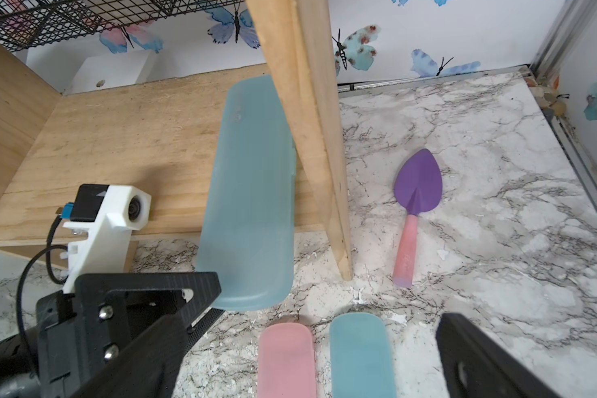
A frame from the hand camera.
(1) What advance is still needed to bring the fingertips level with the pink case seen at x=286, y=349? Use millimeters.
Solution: Approximately 169 mm.
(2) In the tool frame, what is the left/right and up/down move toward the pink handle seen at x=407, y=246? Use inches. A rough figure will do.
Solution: Right 6 in / down 6 in.
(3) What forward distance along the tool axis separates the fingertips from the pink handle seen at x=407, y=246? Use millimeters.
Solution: Approximately 243 mm.
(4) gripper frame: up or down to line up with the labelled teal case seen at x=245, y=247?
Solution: Down.
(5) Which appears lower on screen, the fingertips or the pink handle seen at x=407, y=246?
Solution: The fingertips.
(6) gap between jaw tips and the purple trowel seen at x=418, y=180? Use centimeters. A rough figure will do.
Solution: Approximately 40 cm.
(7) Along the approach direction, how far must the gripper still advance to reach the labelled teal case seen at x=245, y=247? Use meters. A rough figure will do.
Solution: Approximately 0.09 m.
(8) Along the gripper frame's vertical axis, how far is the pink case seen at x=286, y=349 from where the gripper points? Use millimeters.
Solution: Down 268 mm.
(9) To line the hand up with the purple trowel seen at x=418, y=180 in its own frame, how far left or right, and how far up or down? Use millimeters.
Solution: Right 187 mm / down 116 mm.
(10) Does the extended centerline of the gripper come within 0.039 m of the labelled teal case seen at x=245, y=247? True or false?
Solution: False.
